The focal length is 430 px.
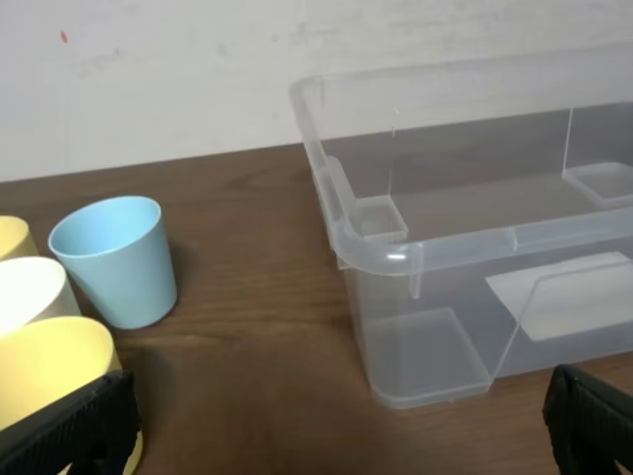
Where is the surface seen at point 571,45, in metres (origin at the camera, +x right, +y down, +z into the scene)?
(0.355, -0.267, 0.578)

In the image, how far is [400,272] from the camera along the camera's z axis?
0.587 feet

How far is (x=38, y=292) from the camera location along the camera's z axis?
29.0 centimetres

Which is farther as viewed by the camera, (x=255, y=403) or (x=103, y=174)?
(x=103, y=174)

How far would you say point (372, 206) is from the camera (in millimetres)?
443

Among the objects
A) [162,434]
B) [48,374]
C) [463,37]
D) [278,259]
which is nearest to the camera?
[48,374]

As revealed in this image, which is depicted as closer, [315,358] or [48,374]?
[48,374]

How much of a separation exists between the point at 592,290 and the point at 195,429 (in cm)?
24.4

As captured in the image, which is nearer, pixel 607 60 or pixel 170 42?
pixel 607 60

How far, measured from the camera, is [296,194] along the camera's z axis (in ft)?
1.620

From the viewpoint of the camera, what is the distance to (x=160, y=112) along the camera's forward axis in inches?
22.14

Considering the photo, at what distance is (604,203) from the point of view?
0.413 metres

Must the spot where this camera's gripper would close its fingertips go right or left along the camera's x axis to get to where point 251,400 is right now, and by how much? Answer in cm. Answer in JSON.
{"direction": "left", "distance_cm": 4.5}

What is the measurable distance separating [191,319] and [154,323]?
0.096ft

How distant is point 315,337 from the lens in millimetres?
320

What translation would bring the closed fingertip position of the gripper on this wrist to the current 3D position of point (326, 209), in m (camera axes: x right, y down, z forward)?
(0.002, -0.048, 0.118)

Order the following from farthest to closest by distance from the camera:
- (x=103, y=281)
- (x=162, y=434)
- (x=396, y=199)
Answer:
(x=396, y=199) > (x=103, y=281) > (x=162, y=434)

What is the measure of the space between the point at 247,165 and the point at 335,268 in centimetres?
24.4

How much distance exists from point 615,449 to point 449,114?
1.301 feet

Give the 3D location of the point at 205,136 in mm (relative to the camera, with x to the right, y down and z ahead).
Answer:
(-151, -137, 588)

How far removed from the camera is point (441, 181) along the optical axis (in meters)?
0.456

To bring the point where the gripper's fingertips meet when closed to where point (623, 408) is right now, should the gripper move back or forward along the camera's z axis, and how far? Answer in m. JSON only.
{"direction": "back", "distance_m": 0.030}

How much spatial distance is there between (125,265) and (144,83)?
13.12 inches

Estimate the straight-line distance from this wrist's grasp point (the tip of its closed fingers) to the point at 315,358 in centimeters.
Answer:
21.5

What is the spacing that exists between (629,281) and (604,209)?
0.227 m

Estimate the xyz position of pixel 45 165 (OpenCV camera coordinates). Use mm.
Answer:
(-362, -96, 582)

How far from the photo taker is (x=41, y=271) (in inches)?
11.19
